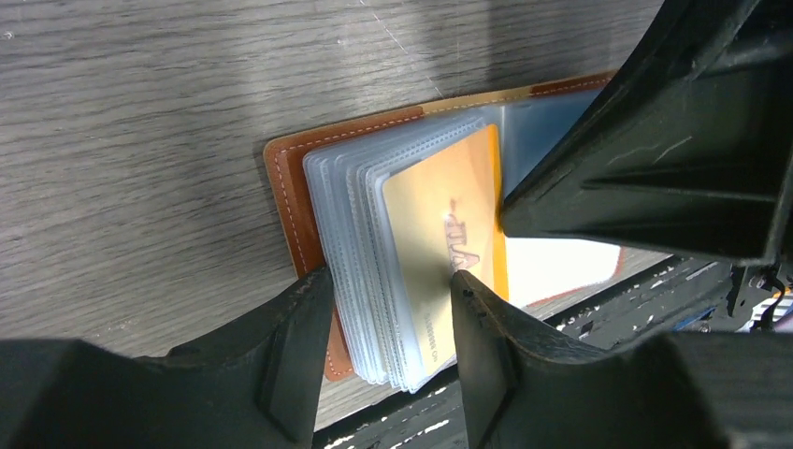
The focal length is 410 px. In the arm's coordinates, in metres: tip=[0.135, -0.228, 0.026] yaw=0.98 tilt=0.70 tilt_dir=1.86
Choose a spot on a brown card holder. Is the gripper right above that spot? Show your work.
Brown card holder: at (287, 149)
Going straight down, the gripper lands at: (389, 275)
Offset right in the picture: about -0.030 m
Offset up in the picture: about 0.047 m
Picture right, in the arm's axes = (cos(yaw), sin(yaw)) = (cos(0.98), sin(0.98)) = (0.557, 0.830)
Picture up, in the arm's axes = (-sin(yaw), cos(yaw)) = (-0.830, 0.557)
Move = offset right * picture right + offset up * picture up = -0.030 * (0.557, 0.830) + 0.047 * (-0.830, 0.557) = (-0.056, 0.001) m
Goal = tip + move = (0.135, -0.228) + (-0.056, 0.001) = (0.079, -0.227) m
Length of the move = sqrt((-0.056)^2 + 0.001^2) = 0.056 m
Lined up (within 0.02 m)? 0.056 >= 0.02, so no
